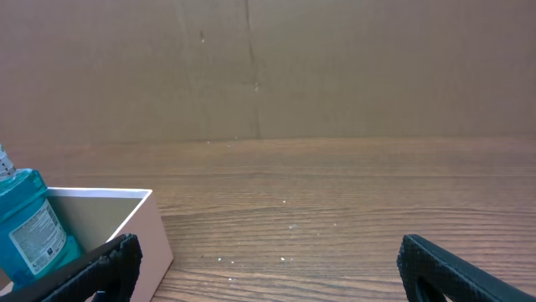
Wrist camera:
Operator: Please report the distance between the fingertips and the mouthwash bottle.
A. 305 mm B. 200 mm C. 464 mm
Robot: A
